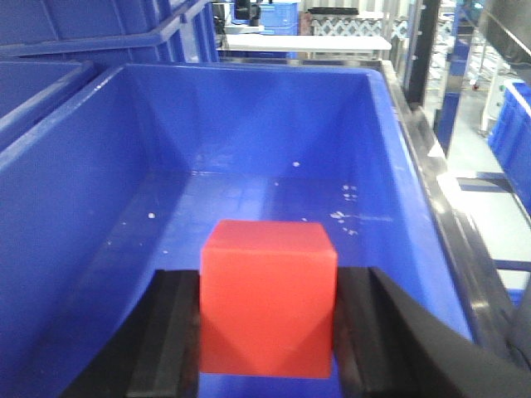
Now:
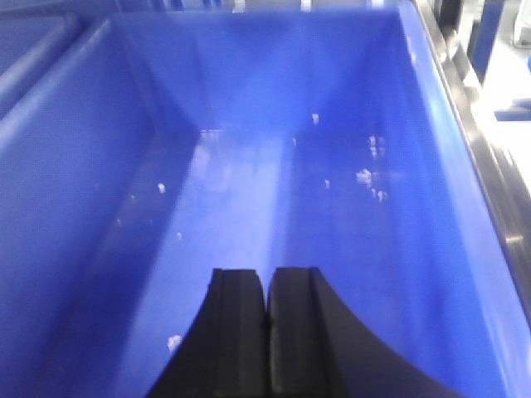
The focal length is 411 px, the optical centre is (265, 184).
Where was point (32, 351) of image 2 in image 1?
[16, 349]
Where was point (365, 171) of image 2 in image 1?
[338, 213]
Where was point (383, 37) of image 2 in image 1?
[356, 98]
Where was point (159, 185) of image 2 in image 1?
[150, 214]
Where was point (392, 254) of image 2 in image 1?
hidden
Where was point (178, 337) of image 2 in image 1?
hidden
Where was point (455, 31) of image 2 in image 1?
[421, 107]
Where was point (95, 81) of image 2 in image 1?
[104, 115]
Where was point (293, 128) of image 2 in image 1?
[276, 173]
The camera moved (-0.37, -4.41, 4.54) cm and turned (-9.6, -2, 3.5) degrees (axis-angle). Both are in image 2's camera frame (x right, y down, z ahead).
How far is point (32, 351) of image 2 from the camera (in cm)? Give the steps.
Same point in image 1: (16, 349)
Lens distortion: small
Without the rotation = (16, 349) rotated by (9.6, 2, -3.5) degrees = (55, 284)
Shift in y = 284 - 351 = -67 px
Pixels from centre = 284 - 184 = 100 px
Depth = (focal length * move down - pixels from centre * move ahead) / shift = (411 * (-4.41) - 100 * 4.54) / (-67) = (-1812.51 - 454) / (-67) = -2266.51 / (-67) = 33.8 cm
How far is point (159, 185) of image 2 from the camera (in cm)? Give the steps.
Same point in image 1: (150, 214)
Lens distortion: small
Without the rotation = (150, 214) rotated by (9.6, 2, -3.5) degrees = (165, 152)
Shift in y = 152 - 185 = -33 px
Pixels from centre = 152 - 184 = -32 px
Depth = (focal length * move down - pixels from centre * move ahead) / shift = (411 * (-4.41) - (-32) * 4.54) / (-33) = (-1812.51 - (-145.28)) / (-33) = -1667.23 / (-33) = 50.5 cm
